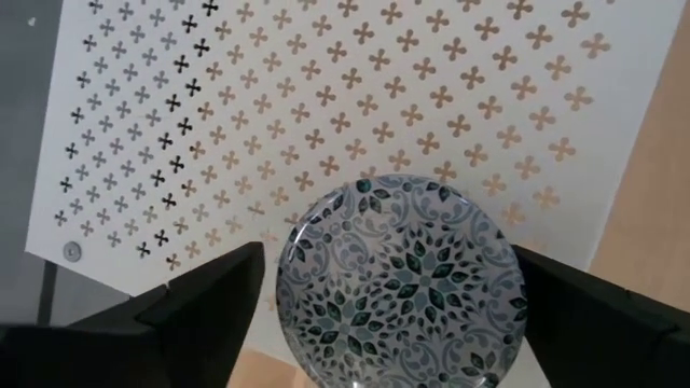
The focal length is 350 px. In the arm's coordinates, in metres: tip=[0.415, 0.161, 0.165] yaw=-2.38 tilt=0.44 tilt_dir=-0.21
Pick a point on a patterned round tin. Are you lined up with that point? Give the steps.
Patterned round tin: at (401, 282)
Going straight down, the gripper lands at: (380, 258)
Error right in the image ≈ 0.009 m
Error up in the image ≈ -0.002 m
Image right, in the arm's axes = (cos(yaw), sin(yaw)) = (cos(-2.38), sin(-2.38)) = (-0.724, -0.690)
Image up, in the arm's axes = (-sin(yaw), cos(yaw)) = (0.690, -0.724)
Move = error right × image right + error up × image up = 0.009 × (-0.724, -0.690) + (-0.002) × (0.690, -0.724) = (-0.008, -0.005) m
Target = tip + move = (0.415, 0.161) + (-0.008, -0.005) = (0.407, 0.156) m
Distance to move = √((-0.008)² + (-0.005)²) = 0.009 m
Lined up (within 0.02 m)? 0.009 < 0.02, so yes
